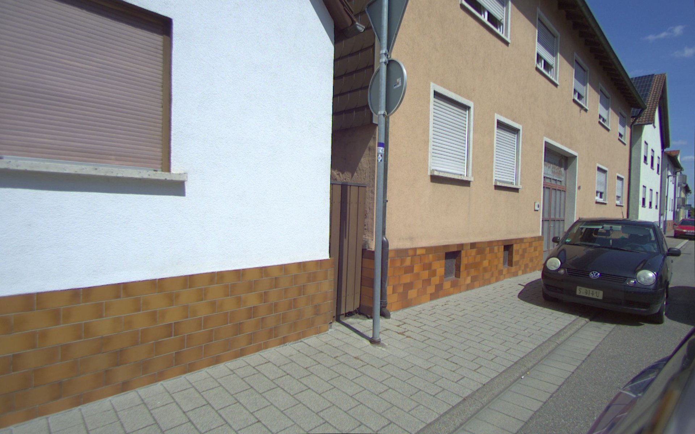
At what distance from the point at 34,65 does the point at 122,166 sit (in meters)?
0.81

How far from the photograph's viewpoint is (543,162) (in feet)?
32.8

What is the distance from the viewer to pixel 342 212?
4541 mm

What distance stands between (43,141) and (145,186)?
0.67 meters

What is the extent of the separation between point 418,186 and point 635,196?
2324 cm

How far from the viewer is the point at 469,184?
662cm

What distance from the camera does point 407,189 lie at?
532 centimetres

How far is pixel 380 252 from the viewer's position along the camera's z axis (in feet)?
13.2

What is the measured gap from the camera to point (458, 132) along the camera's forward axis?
6.38 meters

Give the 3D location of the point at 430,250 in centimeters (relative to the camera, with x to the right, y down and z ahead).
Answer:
(137, 57, 562)

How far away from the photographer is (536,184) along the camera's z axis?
354 inches

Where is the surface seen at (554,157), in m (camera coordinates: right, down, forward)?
(6.29, -1.59, 10.70)

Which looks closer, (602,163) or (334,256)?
(334,256)

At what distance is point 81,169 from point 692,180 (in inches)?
2988

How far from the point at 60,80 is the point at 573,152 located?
12963mm

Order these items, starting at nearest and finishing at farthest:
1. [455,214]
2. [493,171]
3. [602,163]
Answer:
[455,214] < [493,171] < [602,163]

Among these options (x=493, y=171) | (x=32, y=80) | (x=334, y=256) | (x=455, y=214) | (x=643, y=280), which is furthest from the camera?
(x=493, y=171)

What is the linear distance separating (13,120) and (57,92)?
1.02 ft

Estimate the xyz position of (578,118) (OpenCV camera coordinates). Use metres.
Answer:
(7.53, -2.90, 11.48)

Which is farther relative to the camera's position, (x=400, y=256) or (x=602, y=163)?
(x=602, y=163)

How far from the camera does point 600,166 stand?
13.9m

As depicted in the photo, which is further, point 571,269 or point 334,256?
point 571,269

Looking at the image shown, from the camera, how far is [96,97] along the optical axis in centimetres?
262
